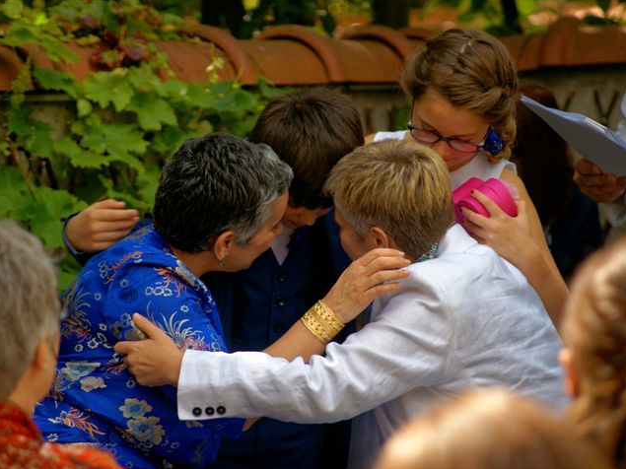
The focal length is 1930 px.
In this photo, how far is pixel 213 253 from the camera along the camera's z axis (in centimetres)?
510

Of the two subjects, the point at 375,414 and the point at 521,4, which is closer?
the point at 375,414

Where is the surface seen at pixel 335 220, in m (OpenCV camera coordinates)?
(0.06, -0.04, 5.30)

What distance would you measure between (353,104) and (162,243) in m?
1.00

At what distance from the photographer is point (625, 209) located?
7711mm

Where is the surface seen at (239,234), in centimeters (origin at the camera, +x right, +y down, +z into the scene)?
(-19, 0, 505)

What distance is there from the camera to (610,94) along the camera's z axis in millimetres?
9157

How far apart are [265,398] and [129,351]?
1.14 ft

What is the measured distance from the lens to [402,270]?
4.71 metres

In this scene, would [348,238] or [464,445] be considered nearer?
[464,445]

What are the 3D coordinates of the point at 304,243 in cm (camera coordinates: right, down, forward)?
(-3, 3, 587)

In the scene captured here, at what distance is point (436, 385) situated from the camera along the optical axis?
16.1 feet

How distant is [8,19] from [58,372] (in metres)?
2.04

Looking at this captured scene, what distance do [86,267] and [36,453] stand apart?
1.88 meters

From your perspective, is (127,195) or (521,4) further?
(521,4)

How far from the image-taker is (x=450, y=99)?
5.75 m

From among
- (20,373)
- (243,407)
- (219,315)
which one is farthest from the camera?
(219,315)

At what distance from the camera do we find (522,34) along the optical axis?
10.1 meters

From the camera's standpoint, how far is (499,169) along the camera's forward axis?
621 cm

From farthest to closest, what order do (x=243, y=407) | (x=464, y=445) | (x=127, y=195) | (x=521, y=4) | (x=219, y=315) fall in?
(x=521, y=4) > (x=127, y=195) > (x=219, y=315) > (x=243, y=407) > (x=464, y=445)

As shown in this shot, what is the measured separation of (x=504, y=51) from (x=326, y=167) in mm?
794

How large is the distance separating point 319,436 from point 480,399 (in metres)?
3.49

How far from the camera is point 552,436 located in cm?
224
